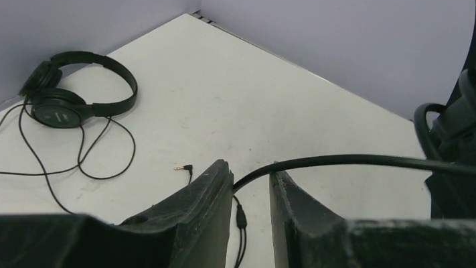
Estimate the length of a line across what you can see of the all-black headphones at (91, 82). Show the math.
True size ~ 17.5 cm
Edges: (29, 101), (130, 72)
Apparent size = sqrt((130 - 29)**2 + (101 - 72)**2) = 105 px
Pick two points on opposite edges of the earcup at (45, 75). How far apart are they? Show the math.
True size ~ 6.1 cm
Edges: (31, 94), (55, 65)
Apparent size = sqrt((55 - 31)**2 + (94 - 65)**2) = 38 px
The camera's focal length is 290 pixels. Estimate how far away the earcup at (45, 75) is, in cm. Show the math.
Distance = focal length * true size / apparent size = 290 * 6.1 / 38 = 46.6 cm
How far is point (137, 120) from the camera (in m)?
0.504
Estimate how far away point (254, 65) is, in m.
0.691
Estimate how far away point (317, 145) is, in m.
0.566
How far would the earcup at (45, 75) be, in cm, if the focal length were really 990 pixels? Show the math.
Distance = focal length * true size / apparent size = 990 * 6.1 / 38 = 158.9 cm
